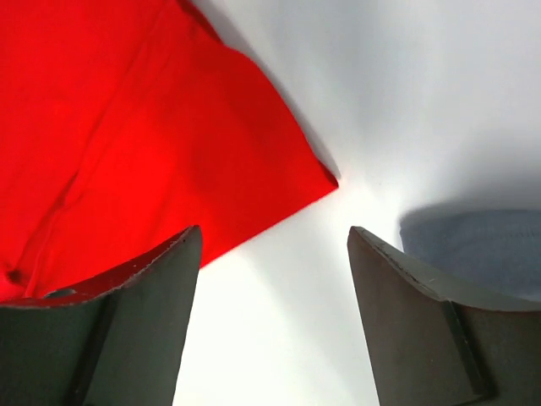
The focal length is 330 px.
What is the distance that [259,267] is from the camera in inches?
10.54

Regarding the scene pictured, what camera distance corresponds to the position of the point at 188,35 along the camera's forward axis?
0.196 meters

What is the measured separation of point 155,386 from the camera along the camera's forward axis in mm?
93

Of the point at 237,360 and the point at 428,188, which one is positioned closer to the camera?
the point at 428,188

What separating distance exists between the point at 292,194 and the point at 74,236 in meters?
0.223

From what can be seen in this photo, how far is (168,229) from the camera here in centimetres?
26.8

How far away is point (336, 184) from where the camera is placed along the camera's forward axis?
0.213 metres

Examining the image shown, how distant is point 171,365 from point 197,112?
0.164 meters

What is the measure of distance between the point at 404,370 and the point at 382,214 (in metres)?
0.142

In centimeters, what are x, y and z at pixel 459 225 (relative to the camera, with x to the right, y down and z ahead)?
(12.5, 1.1, 19.5)

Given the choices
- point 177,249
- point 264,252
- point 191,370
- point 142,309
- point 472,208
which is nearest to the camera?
point 142,309

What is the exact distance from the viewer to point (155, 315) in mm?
88

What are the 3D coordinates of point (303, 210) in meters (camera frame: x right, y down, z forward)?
(0.030, 0.001, 0.234)

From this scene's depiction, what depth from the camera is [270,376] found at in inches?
12.79

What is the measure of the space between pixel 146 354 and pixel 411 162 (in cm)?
18.3

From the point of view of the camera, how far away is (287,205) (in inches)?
9.05

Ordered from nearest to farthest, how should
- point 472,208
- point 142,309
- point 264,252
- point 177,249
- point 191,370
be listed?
1. point 142,309
2. point 177,249
3. point 472,208
4. point 264,252
5. point 191,370

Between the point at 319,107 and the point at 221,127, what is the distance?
68 millimetres

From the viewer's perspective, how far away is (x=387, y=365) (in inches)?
3.97

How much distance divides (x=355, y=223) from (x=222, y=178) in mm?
102

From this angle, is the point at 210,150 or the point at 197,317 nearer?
the point at 210,150

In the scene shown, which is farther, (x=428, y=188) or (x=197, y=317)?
(x=197, y=317)

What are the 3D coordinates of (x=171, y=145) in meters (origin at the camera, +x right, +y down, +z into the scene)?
(-0.067, -0.046, 0.236)
